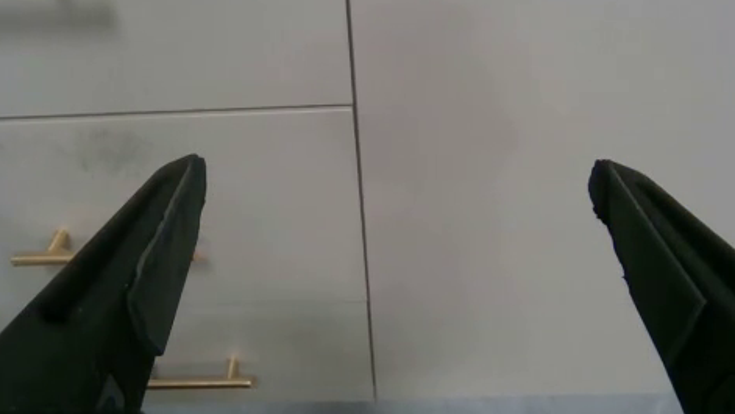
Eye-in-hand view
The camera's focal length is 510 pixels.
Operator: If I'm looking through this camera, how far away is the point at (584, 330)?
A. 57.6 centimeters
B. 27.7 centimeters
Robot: A. 57.6 centimeters
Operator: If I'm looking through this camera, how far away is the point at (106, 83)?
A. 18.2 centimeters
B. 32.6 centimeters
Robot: B. 32.6 centimeters
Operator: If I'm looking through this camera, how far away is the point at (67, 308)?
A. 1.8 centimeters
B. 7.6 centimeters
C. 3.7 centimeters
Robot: B. 7.6 centimeters
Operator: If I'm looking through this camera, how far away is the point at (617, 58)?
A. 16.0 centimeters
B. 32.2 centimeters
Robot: B. 32.2 centimeters
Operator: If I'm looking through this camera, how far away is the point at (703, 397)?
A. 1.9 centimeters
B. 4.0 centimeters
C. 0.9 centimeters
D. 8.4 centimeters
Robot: D. 8.4 centimeters
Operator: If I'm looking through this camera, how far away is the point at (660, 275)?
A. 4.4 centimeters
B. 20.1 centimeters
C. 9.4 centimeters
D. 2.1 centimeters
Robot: C. 9.4 centimeters
